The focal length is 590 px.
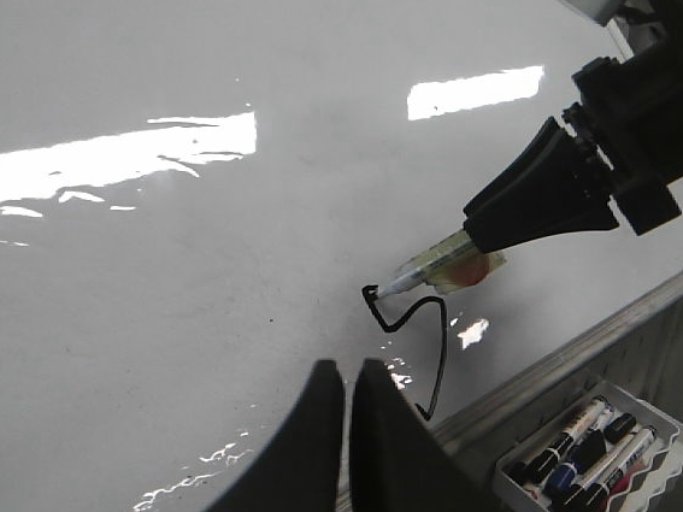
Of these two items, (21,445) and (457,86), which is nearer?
(21,445)

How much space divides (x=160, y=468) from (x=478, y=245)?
183 millimetres

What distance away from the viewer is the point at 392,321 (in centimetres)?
35.0

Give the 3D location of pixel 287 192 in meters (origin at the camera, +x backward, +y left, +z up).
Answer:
(-0.336, 0.031, 0.036)

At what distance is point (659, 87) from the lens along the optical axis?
0.250 m

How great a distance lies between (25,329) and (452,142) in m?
0.292

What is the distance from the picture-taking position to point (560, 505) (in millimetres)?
501

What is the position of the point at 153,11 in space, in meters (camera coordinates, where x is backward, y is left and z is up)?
(-0.321, 0.102, 0.132)

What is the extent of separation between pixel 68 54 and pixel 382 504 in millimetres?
288

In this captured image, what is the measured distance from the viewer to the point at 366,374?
10.7 cm

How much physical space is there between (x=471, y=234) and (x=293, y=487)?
0.246m

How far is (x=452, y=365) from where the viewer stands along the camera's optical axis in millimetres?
365

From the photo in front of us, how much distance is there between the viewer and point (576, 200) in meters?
0.280

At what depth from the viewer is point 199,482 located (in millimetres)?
269

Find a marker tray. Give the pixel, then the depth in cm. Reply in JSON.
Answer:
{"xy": [602, 457], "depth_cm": 53.7}

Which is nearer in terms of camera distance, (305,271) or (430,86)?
(305,271)

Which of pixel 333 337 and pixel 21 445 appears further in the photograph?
pixel 333 337

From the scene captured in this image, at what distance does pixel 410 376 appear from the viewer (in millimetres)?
345
